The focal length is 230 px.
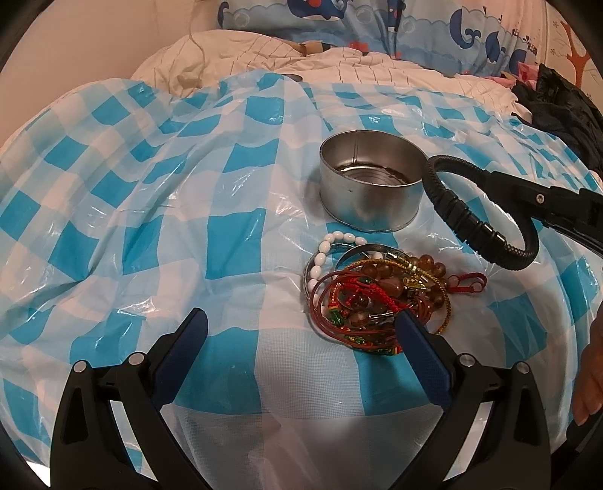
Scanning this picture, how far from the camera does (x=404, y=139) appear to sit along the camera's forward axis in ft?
0.636

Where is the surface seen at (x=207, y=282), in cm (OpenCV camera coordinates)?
(-6.7, 2.7, 15.9)

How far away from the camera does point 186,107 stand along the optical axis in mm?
386

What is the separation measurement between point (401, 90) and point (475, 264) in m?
0.524

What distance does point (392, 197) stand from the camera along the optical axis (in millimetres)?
161

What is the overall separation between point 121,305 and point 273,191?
16.1cm

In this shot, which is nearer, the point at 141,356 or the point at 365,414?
the point at 141,356

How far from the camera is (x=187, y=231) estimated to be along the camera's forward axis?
17.9 cm

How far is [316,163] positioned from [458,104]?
1.425 ft

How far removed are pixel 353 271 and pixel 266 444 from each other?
118mm

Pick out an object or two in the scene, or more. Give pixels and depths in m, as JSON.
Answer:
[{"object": "round silver tin", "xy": [369, 184], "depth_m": 0.157}, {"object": "blue-and-white checked plastic sheet", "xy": [150, 211], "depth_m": 0.181}]

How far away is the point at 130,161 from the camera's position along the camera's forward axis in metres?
0.259

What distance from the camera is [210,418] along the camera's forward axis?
9.6 centimetres

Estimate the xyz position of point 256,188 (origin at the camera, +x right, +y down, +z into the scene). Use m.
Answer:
(-0.040, -0.052, 0.205)

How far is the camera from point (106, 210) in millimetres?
203

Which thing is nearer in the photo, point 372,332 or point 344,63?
point 372,332

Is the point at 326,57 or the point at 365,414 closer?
the point at 365,414

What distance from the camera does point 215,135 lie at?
23.7 cm
